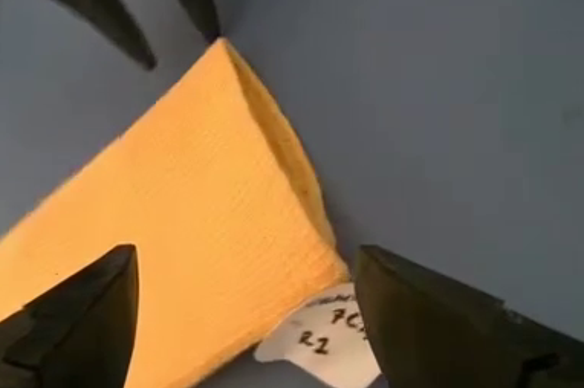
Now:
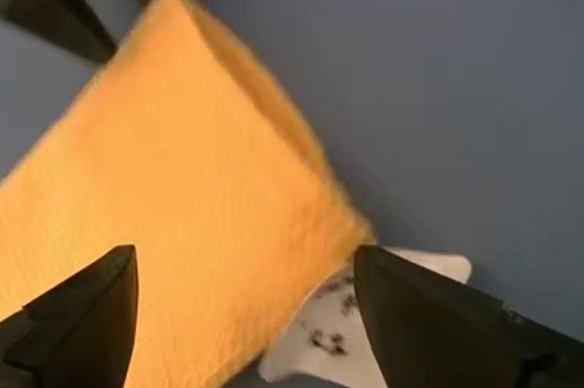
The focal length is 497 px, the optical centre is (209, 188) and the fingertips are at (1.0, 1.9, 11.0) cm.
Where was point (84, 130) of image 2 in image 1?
[132, 151]
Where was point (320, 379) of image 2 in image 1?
[304, 371]
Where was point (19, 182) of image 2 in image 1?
[70, 191]
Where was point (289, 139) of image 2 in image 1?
[291, 174]
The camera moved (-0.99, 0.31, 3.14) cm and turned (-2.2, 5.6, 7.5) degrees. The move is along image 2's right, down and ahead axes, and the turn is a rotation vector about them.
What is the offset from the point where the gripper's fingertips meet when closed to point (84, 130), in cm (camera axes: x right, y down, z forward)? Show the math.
In image 1: (132, 151)
Lens distortion: small
Without the rotation = (132, 151) rotated by (2.2, -5.6, -7.5) degrees = (76, 145)
Disparity in y = 145 - 130 = 15 px
Pixels from centre = 145 - 188 = -43 px
Depth = (focal length · move down - pixels from centre · move ahead) / disparity = (497 · 0.31 - (-43) · 3.14) / 15 = (154.07 - (-135.02)) / 15 = 289.09 / 15 = 19.3 cm
Right of the camera = (x - centre x) · depth / focal length = (84 - 209) · 19.3 / 497 = -4.9 cm
Down from the camera = (y - centre y) · depth / focal length = (130 - 188) · 19.3 / 497 = -2.3 cm
From the fingertips = (right, down, depth) - fingertips = (-4.9, -2.3, 19.3) - (1.0, 1.9, 11.0) = (-5.9, -4.2, 8.3) cm
Would closing now pinch that exact spot? no
